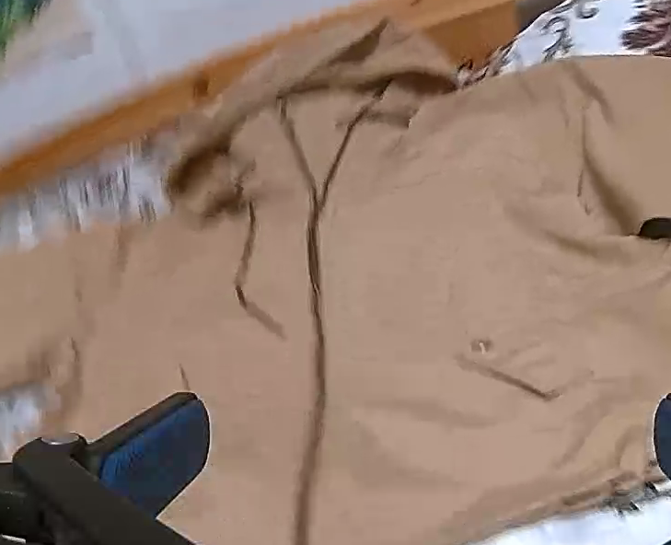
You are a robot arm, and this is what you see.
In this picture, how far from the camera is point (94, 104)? Looks like 89.0 cm.
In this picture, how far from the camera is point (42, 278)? Looks like 68.6 cm.
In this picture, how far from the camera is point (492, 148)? Looks like 60.8 cm.
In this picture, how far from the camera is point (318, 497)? Looks like 38.7 cm.
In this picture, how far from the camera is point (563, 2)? Looks like 68.0 cm.
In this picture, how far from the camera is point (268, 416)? Looks like 49.9 cm.
